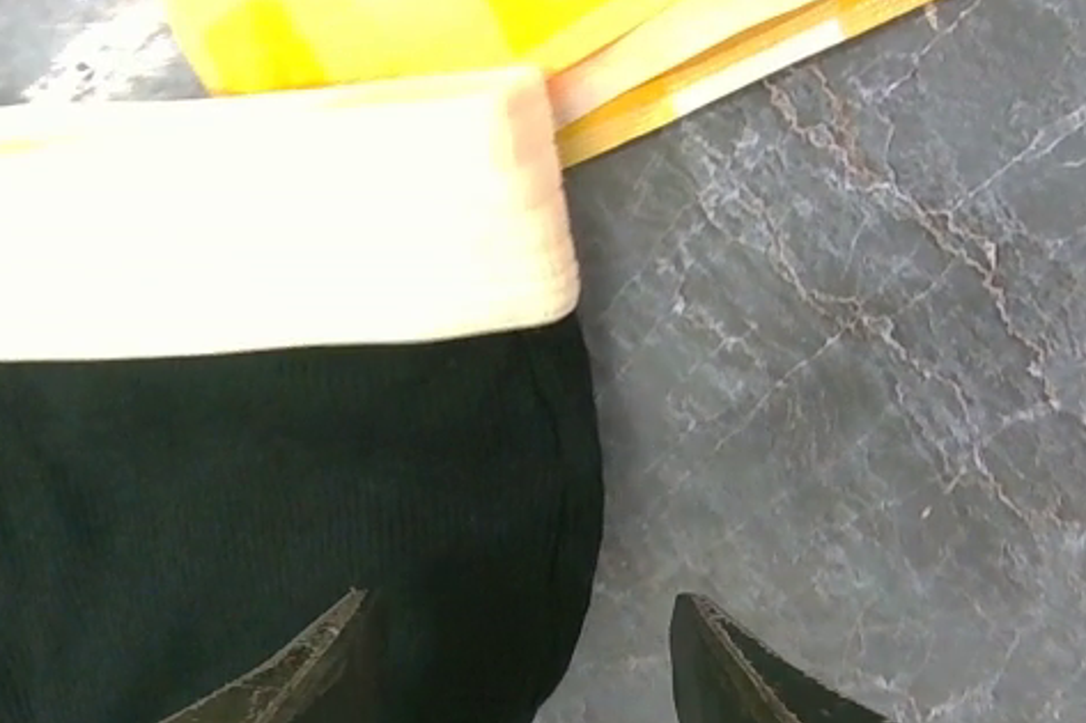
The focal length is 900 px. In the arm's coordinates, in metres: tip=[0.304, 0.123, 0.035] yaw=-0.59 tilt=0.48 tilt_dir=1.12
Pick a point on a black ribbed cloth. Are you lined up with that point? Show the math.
Black ribbed cloth: pixel (56, 552)
Spot straight below the gripper: (536, 560)
Gap right in the image ≈ -0.096 m
Gap up in the image ≈ -0.003 m
Image right, in the arm's axes = (cos(yaw), sin(yaw)) = (cos(-0.59), sin(-0.59)) = (0.831, -0.556)
Image up, in the arm's axes = (-sin(yaw), cos(yaw)) = (0.556, 0.831)
Move = gap right · image right + gap up · image up = -0.096 · (0.831, -0.556) + (-0.003) · (0.556, 0.831) = (-0.081, 0.051) m
Target = tip + move = (0.304, 0.123) + (-0.081, 0.051) = (0.223, 0.174) m
Distance to move = √((-0.081)² + 0.051²) = 0.096 m
Lined up (within 0.02 m)? 0.096 ≥ 0.02, so no
